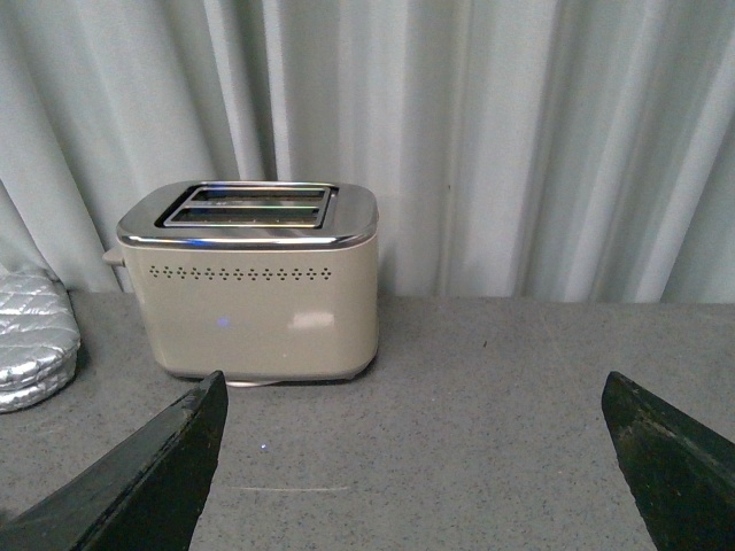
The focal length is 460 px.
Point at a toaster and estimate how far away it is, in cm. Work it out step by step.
Position in the image: (254, 274)
Edge pixels: (131, 282), (376, 282)
Size in pixels = 376 − 131 = 245 px
Actual size ≈ 23.6 cm
Distance from the camera = focal length × actual size ÷ size in pixels = 460 × 23.6 ÷ 245 = 44.3 cm
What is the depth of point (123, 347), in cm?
56.1
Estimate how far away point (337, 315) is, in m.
0.45
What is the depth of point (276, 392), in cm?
49.3
